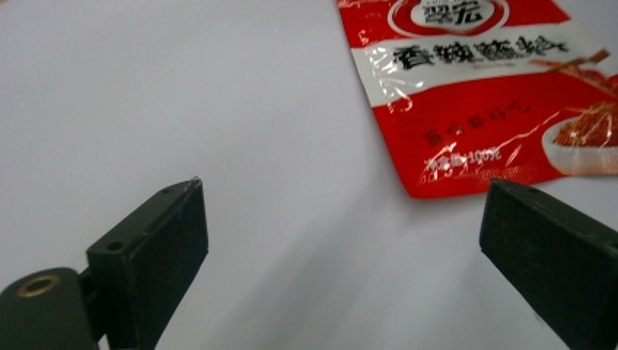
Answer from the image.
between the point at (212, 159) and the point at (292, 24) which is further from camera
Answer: The point at (292, 24).
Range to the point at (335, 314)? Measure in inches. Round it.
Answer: Approx. 5 in.
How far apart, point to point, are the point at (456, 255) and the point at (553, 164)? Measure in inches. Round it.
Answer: Approx. 3 in.
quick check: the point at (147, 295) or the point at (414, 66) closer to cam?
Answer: The point at (147, 295).
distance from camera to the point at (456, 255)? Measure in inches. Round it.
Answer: Approx. 6 in.
